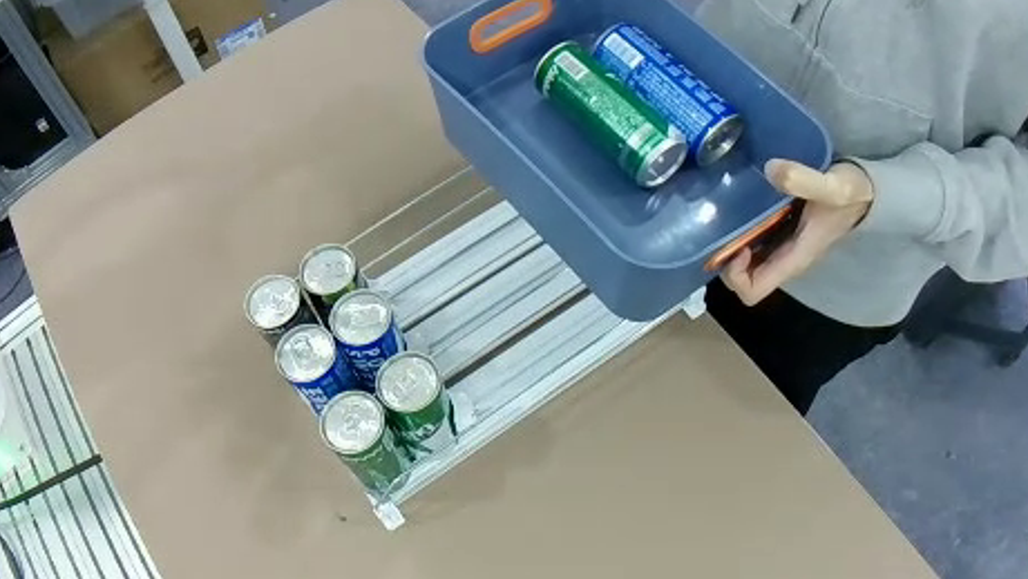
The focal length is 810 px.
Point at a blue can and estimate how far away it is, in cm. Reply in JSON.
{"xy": [629, 50], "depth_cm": 60.6}
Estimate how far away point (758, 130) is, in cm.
59.8
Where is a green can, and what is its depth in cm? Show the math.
Location: (613, 117)
Opposite edges: (588, 137), (631, 91)
Size in pixels = √((631 - 588)² + (137 - 91)²) = 63 px
True size ≈ 4.9 cm
Distance = focal length · true size / size in pixels = 810 · 4.9 / 63 = 63.0 cm
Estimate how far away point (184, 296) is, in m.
0.817
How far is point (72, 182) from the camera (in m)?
0.881
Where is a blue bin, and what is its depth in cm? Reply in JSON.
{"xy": [512, 27], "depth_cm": 62.6}
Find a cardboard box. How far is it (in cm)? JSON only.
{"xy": [117, 68], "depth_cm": 179.4}
